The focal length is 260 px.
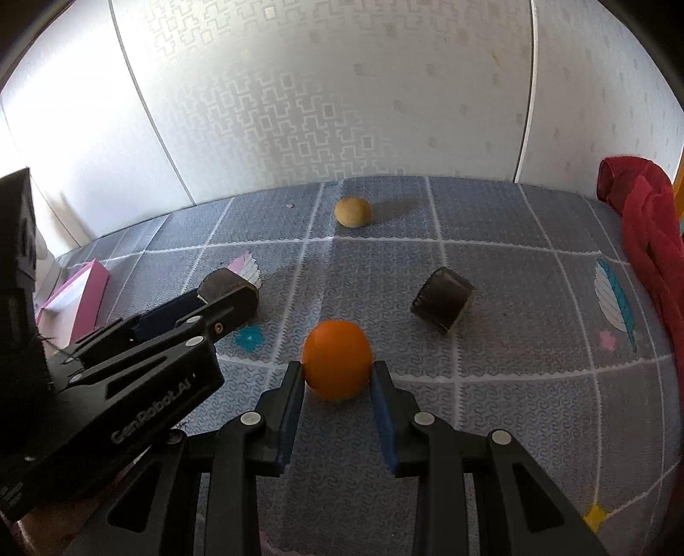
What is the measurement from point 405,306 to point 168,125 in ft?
1.01

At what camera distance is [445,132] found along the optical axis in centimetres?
20.1

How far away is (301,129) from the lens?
217mm

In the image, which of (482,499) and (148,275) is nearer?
(482,499)

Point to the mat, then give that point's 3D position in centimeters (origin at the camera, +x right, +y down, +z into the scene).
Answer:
(512, 308), at (11.6, 0.6, 14.5)

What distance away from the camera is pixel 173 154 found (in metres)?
0.23

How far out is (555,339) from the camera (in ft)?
0.41

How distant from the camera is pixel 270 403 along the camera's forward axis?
0.288 feet

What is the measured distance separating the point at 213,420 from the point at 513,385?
17.7 centimetres

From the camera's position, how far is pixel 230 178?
268mm

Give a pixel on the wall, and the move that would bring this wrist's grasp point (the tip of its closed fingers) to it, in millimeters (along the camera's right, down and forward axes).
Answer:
(299, 94), offset (-34, -223, 56)

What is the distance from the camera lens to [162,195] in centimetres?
28.3

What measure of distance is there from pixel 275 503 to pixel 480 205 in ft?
0.89

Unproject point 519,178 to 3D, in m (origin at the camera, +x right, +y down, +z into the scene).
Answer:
(0.206, -0.135, 0.220)

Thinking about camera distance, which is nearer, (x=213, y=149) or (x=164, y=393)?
(x=164, y=393)

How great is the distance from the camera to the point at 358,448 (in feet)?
0.39

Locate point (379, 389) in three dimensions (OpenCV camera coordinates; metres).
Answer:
(0.017, 0.036, 0.099)

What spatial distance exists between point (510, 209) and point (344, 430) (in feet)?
0.76

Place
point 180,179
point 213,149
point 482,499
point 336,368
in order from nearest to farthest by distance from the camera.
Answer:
point 482,499, point 336,368, point 213,149, point 180,179
